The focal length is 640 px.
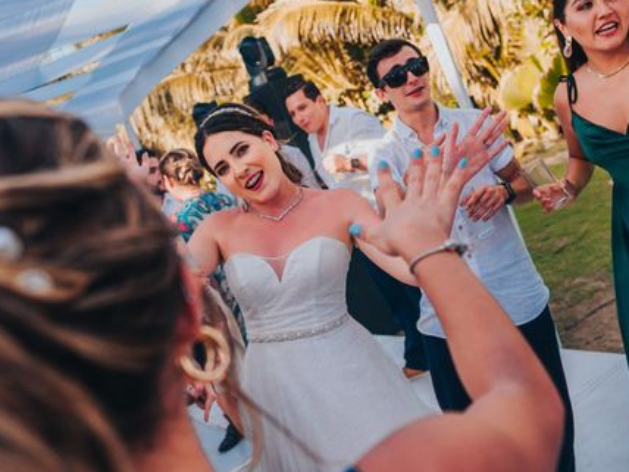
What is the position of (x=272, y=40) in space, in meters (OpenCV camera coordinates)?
(-0.96, -4.37, 14.56)

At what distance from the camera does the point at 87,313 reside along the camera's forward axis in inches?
29.4

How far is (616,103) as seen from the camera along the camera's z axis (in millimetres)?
2639

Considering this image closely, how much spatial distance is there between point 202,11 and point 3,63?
2064 millimetres

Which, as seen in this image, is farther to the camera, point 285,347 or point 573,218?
point 573,218

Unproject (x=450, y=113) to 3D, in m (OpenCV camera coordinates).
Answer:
(0.67, -0.61, 3.30)

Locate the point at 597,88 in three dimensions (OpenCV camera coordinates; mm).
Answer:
(1137, -591, 2725)

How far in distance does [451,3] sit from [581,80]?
10.9 m

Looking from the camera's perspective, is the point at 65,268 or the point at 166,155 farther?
the point at 166,155

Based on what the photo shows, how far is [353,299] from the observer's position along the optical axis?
6.40 m

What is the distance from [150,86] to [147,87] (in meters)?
0.12

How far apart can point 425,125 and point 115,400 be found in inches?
106

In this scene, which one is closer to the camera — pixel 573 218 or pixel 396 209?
pixel 396 209

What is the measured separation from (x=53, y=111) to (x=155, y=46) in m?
7.23

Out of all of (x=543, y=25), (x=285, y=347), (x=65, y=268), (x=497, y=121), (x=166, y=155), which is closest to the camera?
(x=65, y=268)

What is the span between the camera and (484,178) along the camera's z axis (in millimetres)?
3084

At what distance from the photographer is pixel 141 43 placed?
720cm

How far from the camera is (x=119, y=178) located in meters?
0.84

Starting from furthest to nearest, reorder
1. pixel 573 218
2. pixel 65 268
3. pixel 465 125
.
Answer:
pixel 573 218 > pixel 465 125 > pixel 65 268

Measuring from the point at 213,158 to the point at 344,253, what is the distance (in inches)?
27.3

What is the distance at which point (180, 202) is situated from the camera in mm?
5547

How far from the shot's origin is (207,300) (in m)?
2.31

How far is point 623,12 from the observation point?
2.62 meters
